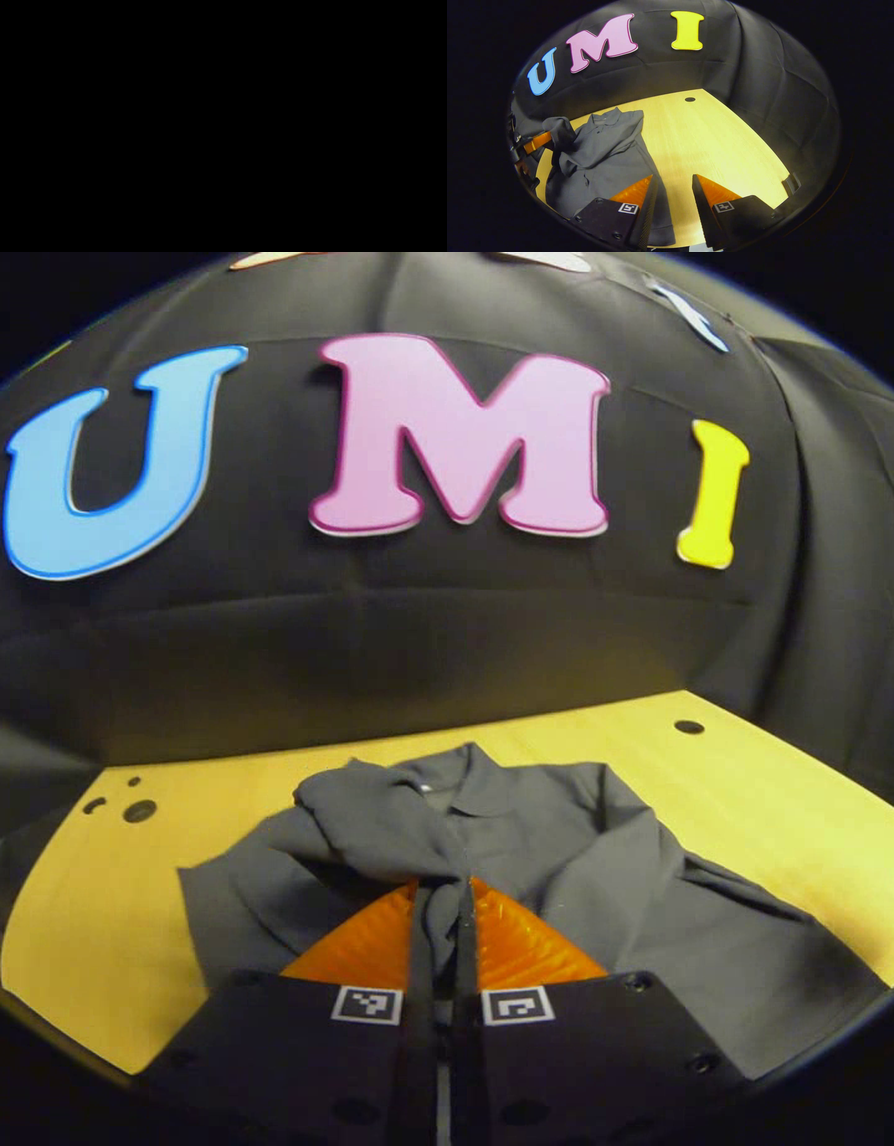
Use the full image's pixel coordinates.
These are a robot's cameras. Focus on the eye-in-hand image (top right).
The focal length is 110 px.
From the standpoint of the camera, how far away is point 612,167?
0.271 metres

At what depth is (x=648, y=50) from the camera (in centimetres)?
37.8

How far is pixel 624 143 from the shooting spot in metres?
0.320

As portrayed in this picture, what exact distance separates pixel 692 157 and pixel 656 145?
113 mm

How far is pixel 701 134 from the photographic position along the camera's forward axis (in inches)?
13.63

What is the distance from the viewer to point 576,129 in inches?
17.53

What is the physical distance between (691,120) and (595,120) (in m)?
0.474

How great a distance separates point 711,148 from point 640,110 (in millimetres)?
341

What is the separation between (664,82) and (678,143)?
1.336 ft

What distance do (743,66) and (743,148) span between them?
549 millimetres

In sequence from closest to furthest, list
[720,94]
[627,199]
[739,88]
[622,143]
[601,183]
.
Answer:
[627,199]
[601,183]
[622,143]
[739,88]
[720,94]

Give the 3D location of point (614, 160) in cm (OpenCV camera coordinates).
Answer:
(-16.9, 10.8, 29.1)

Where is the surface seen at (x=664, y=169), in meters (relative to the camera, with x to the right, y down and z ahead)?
(-0.017, 0.114, 0.260)

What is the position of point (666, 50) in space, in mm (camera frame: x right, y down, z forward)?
(-22, -412, 404)

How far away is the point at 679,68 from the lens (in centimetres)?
49.8

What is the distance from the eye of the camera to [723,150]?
11.02 inches

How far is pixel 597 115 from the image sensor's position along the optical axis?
1.692 feet

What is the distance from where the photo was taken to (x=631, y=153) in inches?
12.12

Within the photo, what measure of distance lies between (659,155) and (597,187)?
0.693ft

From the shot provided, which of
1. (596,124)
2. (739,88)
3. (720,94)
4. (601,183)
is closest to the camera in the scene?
(601,183)

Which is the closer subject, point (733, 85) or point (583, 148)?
point (583, 148)

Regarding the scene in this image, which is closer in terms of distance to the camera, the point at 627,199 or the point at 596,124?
the point at 627,199

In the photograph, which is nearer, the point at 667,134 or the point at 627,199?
the point at 627,199
